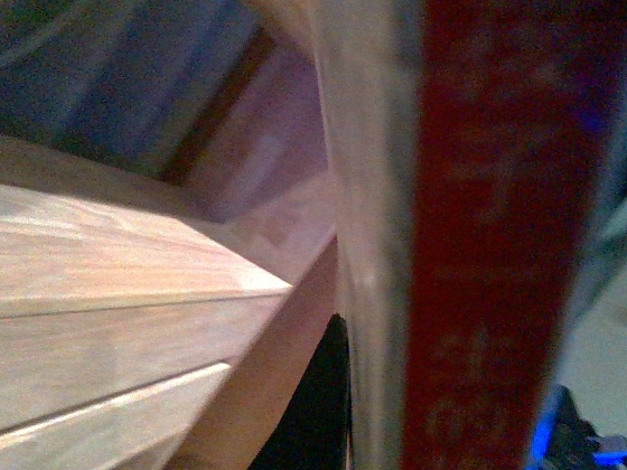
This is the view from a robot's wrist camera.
Is the spot at 293,422 in front of the spot at 31,448, as seen from the camera? (yes/no)
Yes.
Is the spot at 39,460 in front of the spot at 331,452, as seen from the camera? (yes/no)
No.
Is the spot at 243,309 in front of the spot at 37,407, as seen from the camera? (yes/no)
No.
How far back from the lens is the spot at 402,244? Measure in centimeters.
6.0
How long would a straight line from the spot at 31,448 to the spot at 402,244 be? Measure in centimeters.
51.6
The spot at 243,309 to the spot at 293,422, how far? Measure in centimeters.
58.3
